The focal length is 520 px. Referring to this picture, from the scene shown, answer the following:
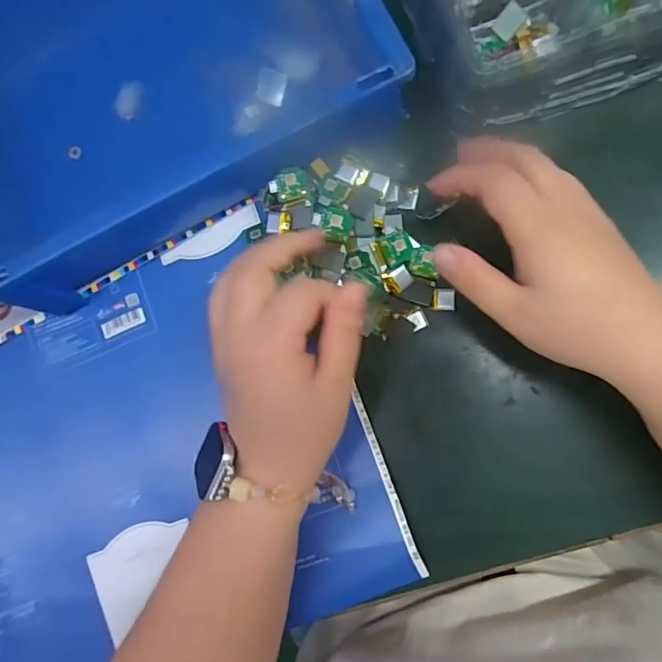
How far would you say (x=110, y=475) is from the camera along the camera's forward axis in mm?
375

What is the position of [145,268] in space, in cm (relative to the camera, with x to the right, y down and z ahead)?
(-12.9, -4.4, 38.5)

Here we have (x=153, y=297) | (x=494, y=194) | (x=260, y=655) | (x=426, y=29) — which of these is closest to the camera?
(x=494, y=194)

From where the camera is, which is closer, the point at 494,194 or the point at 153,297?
the point at 494,194

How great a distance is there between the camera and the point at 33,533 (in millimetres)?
385

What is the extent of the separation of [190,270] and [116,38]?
0.187 m

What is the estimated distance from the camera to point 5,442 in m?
0.383

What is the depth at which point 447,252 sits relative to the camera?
0.891 feet

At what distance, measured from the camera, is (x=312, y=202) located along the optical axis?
1.134ft

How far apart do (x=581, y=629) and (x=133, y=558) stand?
0.944 feet

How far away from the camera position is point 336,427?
0.925 feet

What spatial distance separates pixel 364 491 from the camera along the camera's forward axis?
1.094 feet

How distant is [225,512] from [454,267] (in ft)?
0.581

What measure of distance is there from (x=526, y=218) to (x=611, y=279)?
5.1cm

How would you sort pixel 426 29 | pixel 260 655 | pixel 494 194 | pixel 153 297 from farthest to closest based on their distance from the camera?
pixel 153 297, pixel 426 29, pixel 260 655, pixel 494 194

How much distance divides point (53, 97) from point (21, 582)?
1.139ft

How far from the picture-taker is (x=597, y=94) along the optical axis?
1.073ft

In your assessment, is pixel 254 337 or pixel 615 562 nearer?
pixel 254 337

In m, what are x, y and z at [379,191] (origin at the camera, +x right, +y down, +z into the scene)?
(0.035, -0.092, 0.342)

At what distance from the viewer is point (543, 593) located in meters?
0.317

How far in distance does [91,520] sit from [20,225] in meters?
0.205

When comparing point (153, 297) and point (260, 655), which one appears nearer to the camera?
point (260, 655)

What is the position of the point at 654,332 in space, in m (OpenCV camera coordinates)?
(0.157, 0.001, 0.235)
